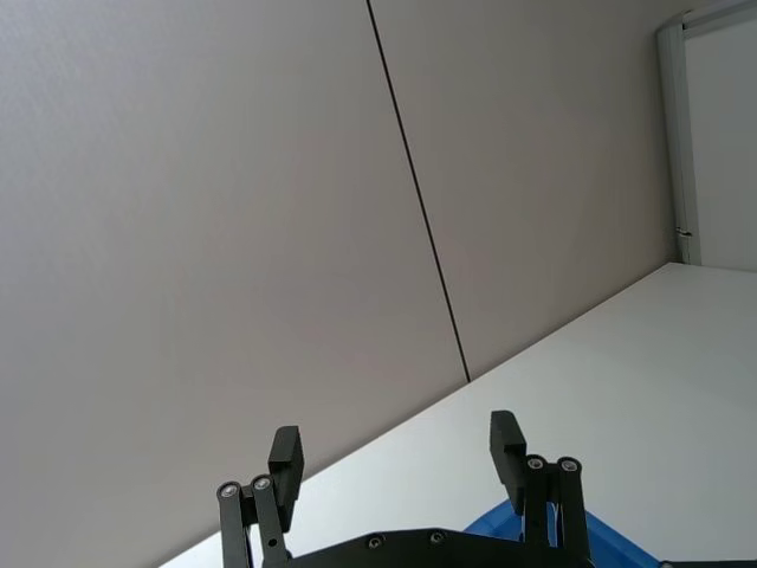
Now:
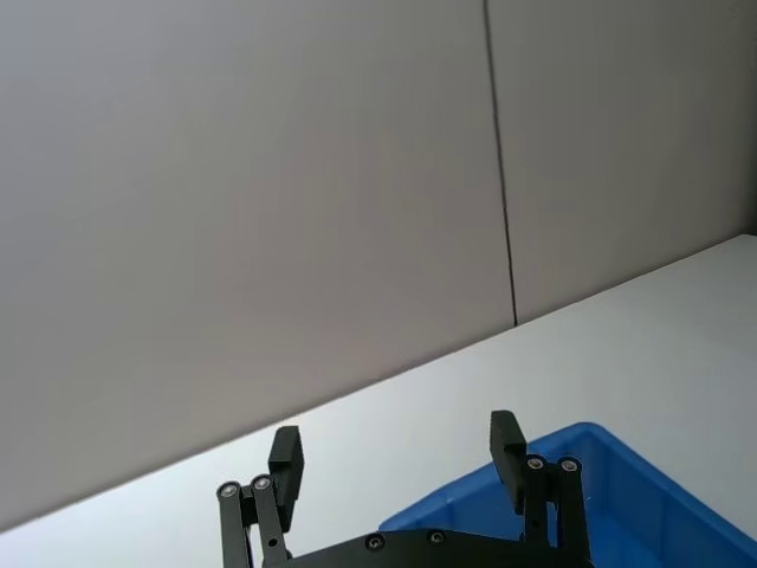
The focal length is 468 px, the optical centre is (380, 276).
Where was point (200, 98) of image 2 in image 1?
[119, 200]
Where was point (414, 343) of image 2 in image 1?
[369, 413]
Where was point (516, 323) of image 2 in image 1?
[469, 379]
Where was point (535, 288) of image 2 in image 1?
[482, 340]
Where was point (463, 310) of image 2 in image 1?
[413, 373]
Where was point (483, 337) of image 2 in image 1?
[438, 397]
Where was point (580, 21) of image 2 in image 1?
[482, 90]
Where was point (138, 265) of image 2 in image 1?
[65, 375]
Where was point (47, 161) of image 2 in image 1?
out of view
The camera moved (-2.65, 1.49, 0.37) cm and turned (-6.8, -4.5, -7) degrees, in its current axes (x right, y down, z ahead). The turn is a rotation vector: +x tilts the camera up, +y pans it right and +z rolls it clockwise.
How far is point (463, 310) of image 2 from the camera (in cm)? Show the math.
Same point in image 1: (413, 373)
Lens distortion: small
With the camera's turn undone = (413, 373) rotated by (6.8, 4.5, 7) degrees = (441, 322)
Shift in x = 441 − 463 = -22 px
Pixels from centre = 441 − 380 = 61 px
Depth = (focal length × move right − pixels from centre × move ahead) / shift = (468 × (-2.65) − 61 × 0.37) / (-22) = (-1240.2 − 22.57) / (-22) = -1262.77 / (-22) = 57.4 cm
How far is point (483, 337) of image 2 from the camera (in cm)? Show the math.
Same point in image 1: (438, 397)
Lens distortion: small
With the camera's turn undone = (438, 397) rotated by (6.8, 4.5, 7) degrees = (462, 349)
Shift in x = 462 − 483 = -21 px
Pixels from centre = 462 − 380 = 82 px
Depth = (focal length × move right − pixels from centre × move ahead) / shift = (468 × (-2.65) − 82 × 0.37) / (-21) = (-1240.2 − 30.34) / (-21) = -1270.54 / (-21) = 60.5 cm
